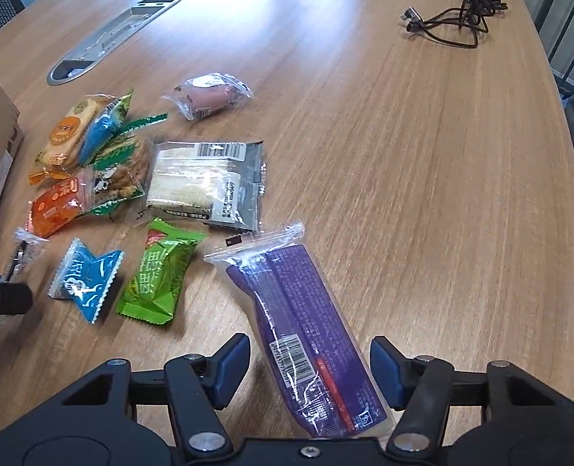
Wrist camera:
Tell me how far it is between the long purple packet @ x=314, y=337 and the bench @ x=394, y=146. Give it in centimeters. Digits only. 16.9
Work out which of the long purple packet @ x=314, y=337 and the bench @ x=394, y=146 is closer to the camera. long purple packet
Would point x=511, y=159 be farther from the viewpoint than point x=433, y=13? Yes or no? no
